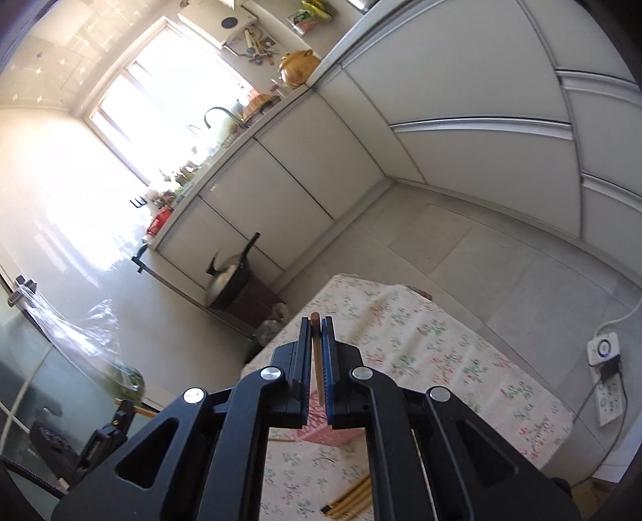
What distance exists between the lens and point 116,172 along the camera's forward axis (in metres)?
1.270

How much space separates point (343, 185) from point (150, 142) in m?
1.529

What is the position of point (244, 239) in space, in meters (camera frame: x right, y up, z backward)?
(-0.388, 0.138, -1.287)

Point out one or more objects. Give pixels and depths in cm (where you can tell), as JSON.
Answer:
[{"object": "pink basket", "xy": [321, 434], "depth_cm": 32.2}, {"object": "power strip", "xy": [605, 384]}]

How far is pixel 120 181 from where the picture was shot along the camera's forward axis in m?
1.244

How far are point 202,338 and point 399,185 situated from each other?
4.372 ft

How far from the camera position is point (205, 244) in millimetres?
1236

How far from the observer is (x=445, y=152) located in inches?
27.31

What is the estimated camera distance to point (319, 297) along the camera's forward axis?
2.260 feet

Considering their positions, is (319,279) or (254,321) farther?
(319,279)

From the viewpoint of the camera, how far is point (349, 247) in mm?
1296

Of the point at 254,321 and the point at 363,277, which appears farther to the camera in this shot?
the point at 254,321

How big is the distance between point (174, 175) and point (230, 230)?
81.3 cm

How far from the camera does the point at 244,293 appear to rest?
111.5 cm

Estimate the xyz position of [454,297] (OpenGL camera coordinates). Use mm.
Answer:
(430, -103, -683)

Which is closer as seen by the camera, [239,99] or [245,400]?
[245,400]

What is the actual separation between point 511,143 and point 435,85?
0.800 feet

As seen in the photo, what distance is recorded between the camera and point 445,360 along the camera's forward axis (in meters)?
0.345
